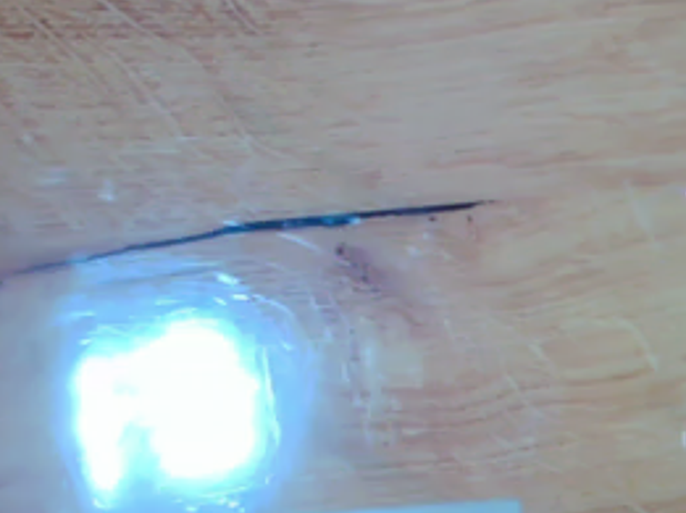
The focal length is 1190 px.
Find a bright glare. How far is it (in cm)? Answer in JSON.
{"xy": [166, 393], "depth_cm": 29.6}
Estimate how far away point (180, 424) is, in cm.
29.5
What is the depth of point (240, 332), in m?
0.299
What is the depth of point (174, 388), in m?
0.296
